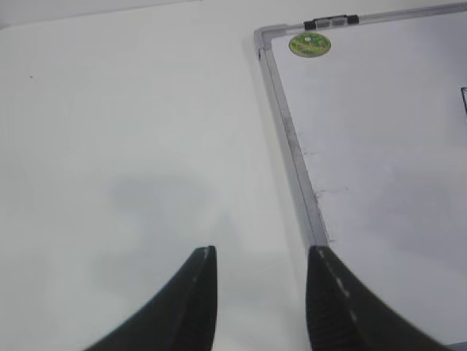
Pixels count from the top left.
Q1. Suppose you drive the end effector forward by 200mm. Would you still come up short of the board seen at (x=394, y=118)? Return JSON.
A1. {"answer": true}

Q2. In which lateral direction, left or right, does the board seen at (x=394, y=118) sit relative to the gripper? Return JSON.
A2. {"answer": "right"}

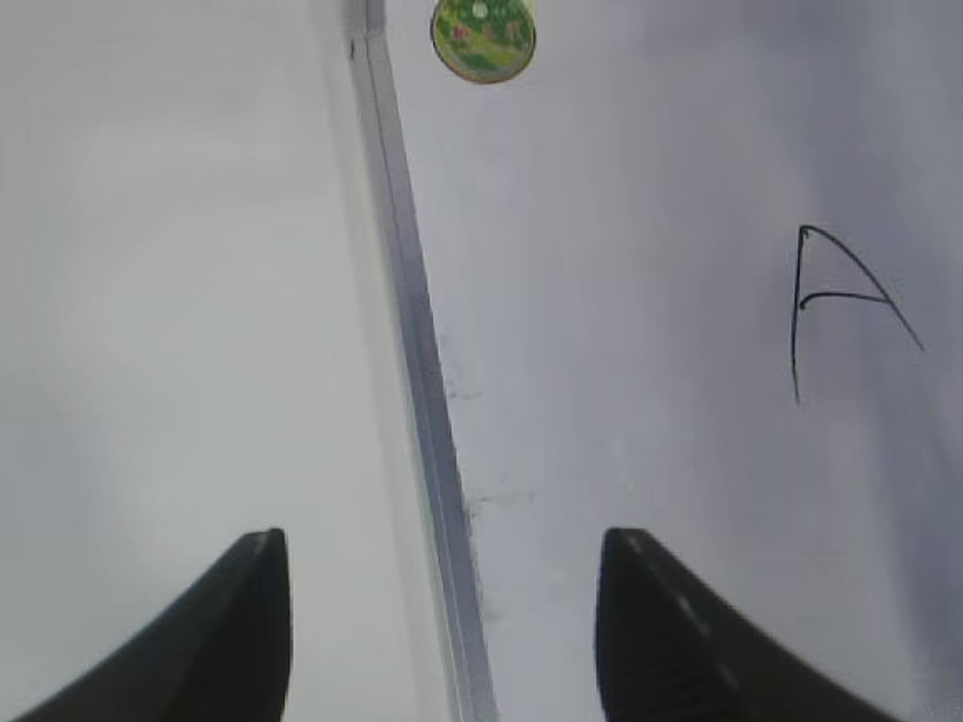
Q3. Suppose you drive the end effector forward by 280mm. Would you still come up short of the sticker seen at (x=483, y=37)? Return JSON.
A3. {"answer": true}

Q4. In which lateral direction, left or right, does the sticker seen at (x=483, y=37) sit relative to the gripper? Return JSON.
A4. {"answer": "right"}

